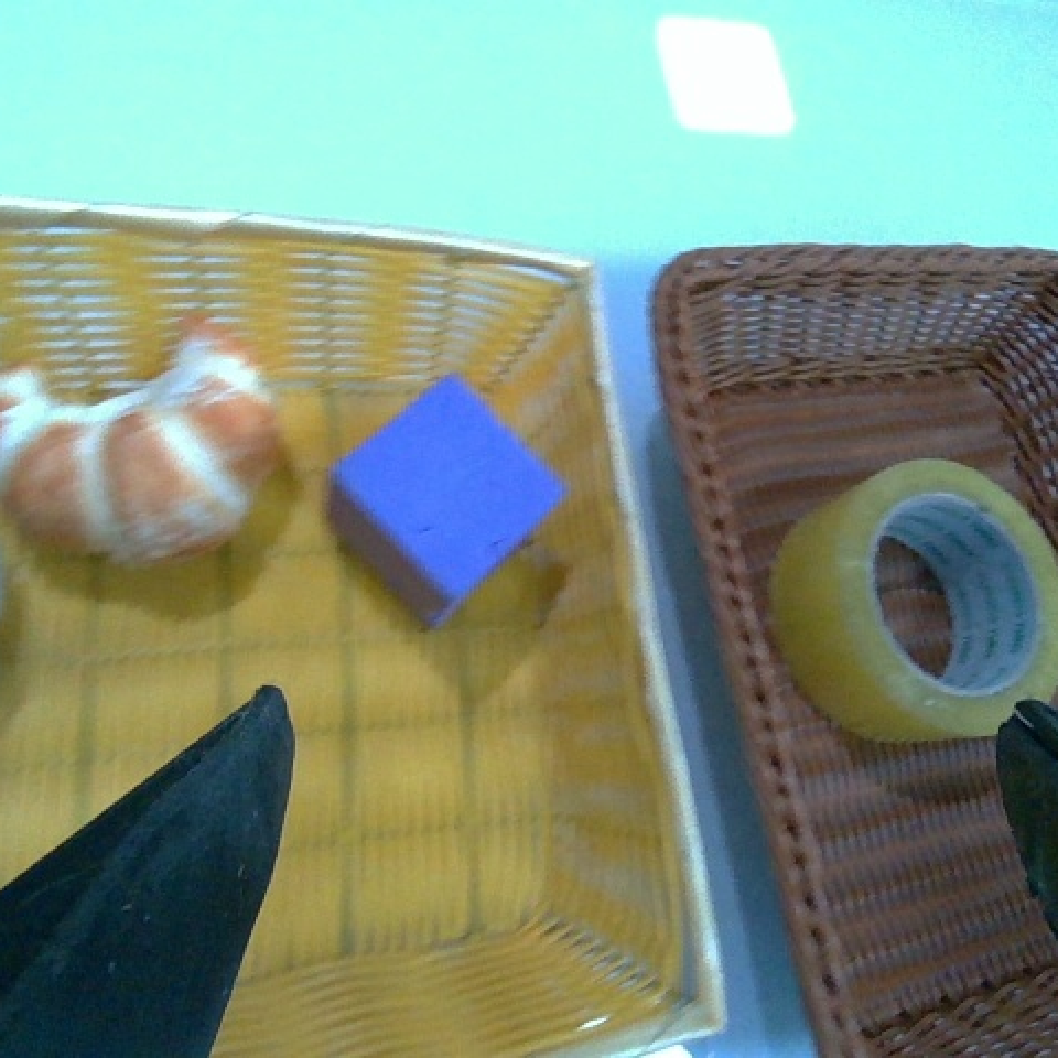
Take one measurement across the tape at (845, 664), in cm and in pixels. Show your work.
Real span: about 12.1 cm
Edge pixels: (796, 683), (1047, 540)
Span in pixels = sqrt((1047 - 796)^2 + (683 - 540)^2) = 289 px
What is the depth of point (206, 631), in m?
0.315
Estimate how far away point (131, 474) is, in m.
0.278
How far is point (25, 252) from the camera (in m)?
0.286
